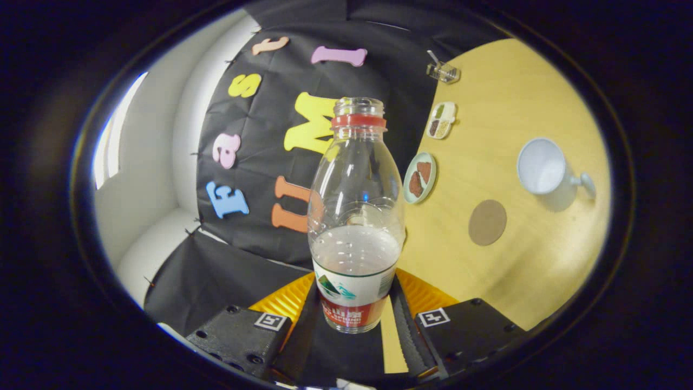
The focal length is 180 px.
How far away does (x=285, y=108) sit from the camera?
0.699m

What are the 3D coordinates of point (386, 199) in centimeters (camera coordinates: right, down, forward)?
(1.8, -0.2, 8.8)

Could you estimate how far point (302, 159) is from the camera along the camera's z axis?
2.573 feet

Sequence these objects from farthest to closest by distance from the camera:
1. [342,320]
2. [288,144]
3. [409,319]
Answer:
[288,144] > [342,320] > [409,319]

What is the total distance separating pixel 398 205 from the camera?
0.307 feet

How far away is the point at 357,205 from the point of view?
0.085m

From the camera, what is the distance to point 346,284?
0.093 metres

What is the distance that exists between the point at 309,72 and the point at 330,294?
0.971m

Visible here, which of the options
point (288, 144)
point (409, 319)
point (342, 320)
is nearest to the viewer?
point (409, 319)

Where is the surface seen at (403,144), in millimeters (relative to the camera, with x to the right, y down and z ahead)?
(219, -283, 702)

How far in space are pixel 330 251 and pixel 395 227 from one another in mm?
38

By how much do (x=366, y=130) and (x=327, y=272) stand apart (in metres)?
0.092

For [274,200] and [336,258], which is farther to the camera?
[274,200]

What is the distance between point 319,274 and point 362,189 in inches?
2.61

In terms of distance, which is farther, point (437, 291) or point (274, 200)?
point (274, 200)

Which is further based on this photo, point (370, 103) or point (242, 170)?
point (242, 170)

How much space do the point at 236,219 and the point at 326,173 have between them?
1.121 metres

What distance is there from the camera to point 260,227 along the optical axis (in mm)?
944

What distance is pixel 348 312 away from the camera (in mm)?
104

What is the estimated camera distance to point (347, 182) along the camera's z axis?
0.085m

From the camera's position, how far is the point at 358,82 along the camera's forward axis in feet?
2.069

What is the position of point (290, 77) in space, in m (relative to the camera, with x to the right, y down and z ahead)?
(-0.306, -0.713, 0.628)
